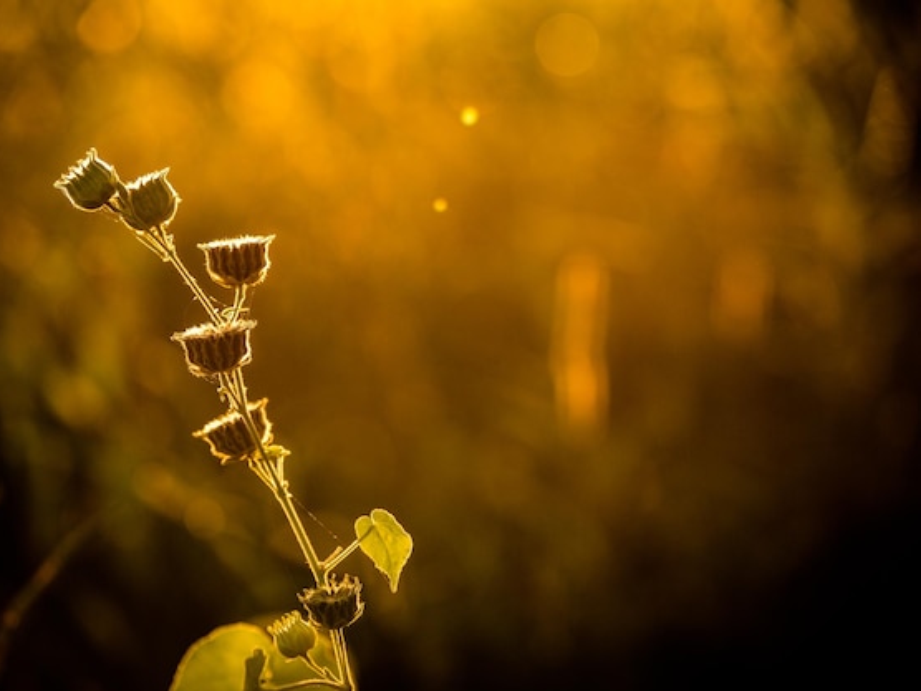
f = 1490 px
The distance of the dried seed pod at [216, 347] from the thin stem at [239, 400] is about 0.019 m.
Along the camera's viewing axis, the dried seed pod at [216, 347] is 0.391 m out.
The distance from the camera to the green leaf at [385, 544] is 0.405 m.
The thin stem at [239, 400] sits 0.402 m from the camera.
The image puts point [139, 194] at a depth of 0.406 m.
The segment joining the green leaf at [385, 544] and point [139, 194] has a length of 0.116 m.
